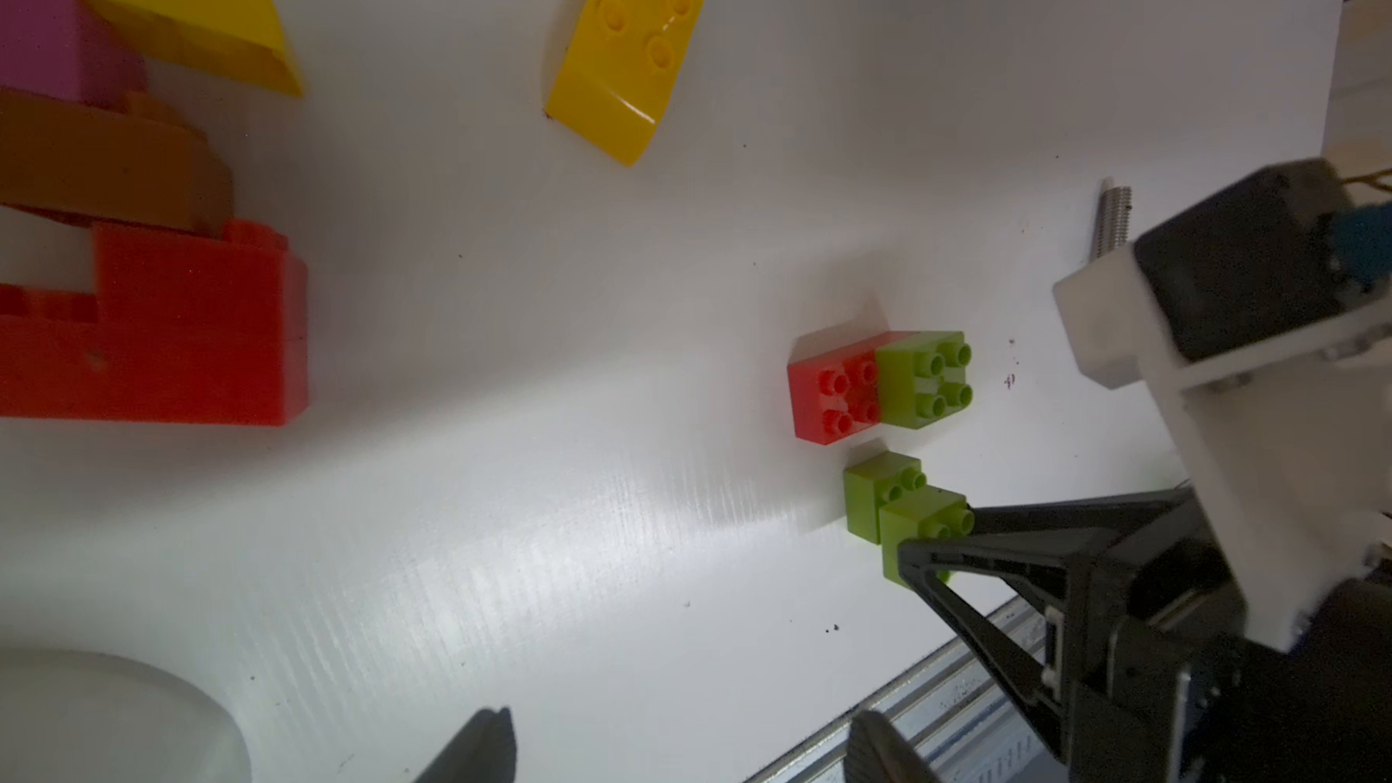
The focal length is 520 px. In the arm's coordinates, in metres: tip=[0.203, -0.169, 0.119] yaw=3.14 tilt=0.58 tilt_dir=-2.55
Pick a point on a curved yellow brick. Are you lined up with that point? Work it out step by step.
Curved yellow brick: at (624, 65)
Spot straight below the gripper: (540, 549)
Error right in the image: about 0.026 m
Error up in the image: about 0.144 m
Image right, in the arm's axes = (cos(yaw), sin(yaw)) = (cos(3.14), sin(3.14)) = (-1.000, 0.002)
Image up, in the arm's axes = (-sin(yaw), cos(yaw)) = (-0.002, -1.000)
Move = error right * image right + error up * image up = 0.026 * (-1.000, 0.002) + 0.144 * (-0.002, -1.000) = (-0.026, -0.144) m
New position = tip + move = (0.203, -0.169) + (-0.026, -0.144) = (0.177, -0.313) m
Length of the move = sqrt((-0.026)^2 + (-0.144)^2) = 0.146 m
Lined up (within 0.02 m)? 0.146 >= 0.02, so no
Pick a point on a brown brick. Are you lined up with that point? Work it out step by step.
Brown brick: at (79, 161)
Spot straight below the gripper: (540, 549)
Error right in the image: about -0.092 m
Error up in the image: about 0.101 m
Image right, in the arm's axes = (cos(yaw), sin(yaw)) = (cos(3.14), sin(3.14)) = (-1.000, 0.002)
Image up, in the arm's axes = (-sin(yaw), cos(yaw)) = (-0.002, -1.000)
Move = error right * image right + error up * image up = -0.092 * (-1.000, 0.002) + 0.101 * (-0.002, -1.000) = (0.092, -0.101) m
New position = tip + move = (0.203, -0.169) + (0.092, -0.101) = (0.295, -0.270) m
Length of the move = sqrt(0.092^2 + (-0.101)^2) = 0.137 m
Lined up (within 0.02 m)? 0.137 >= 0.02, so no
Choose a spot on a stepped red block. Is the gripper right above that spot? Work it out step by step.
Stepped red block: at (163, 354)
Spot straight below the gripper: (540, 549)
Error right in the image: about -0.085 m
Error up in the image: about 0.066 m
Image right, in the arm's axes = (cos(yaw), sin(yaw)) = (cos(3.14), sin(3.14)) = (-1.000, 0.002)
Image up, in the arm's axes = (-sin(yaw), cos(yaw)) = (-0.002, -1.000)
Move = error right * image right + error up * image up = -0.085 * (-1.000, 0.002) + 0.066 * (-0.002, -1.000) = (0.085, -0.066) m
New position = tip + move = (0.203, -0.169) + (0.085, -0.066) = (0.288, -0.235) m
Length of the move = sqrt(0.085^2 + (-0.066)^2) = 0.108 m
Lined up (within 0.02 m)? 0.108 >= 0.02, so no
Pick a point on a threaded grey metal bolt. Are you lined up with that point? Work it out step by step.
Threaded grey metal bolt: at (1115, 219)
Spot straight below the gripper: (540, 549)
Error right in the image: about 0.325 m
Error up in the image: about 0.134 m
Image right, in the arm's axes = (cos(yaw), sin(yaw)) = (cos(3.14), sin(3.14)) = (-1.000, 0.002)
Image up, in the arm's axes = (-sin(yaw), cos(yaw)) = (-0.002, -1.000)
Move = error right * image right + error up * image up = 0.325 * (-1.000, 0.002) + 0.134 * (-0.002, -1.000) = (-0.325, -0.133) m
New position = tip + move = (0.203, -0.169) + (-0.325, -0.133) = (-0.122, -0.302) m
Length of the move = sqrt((-0.325)^2 + (-0.133)^2) = 0.351 m
Lined up (within 0.02 m)? 0.351 >= 0.02, so no
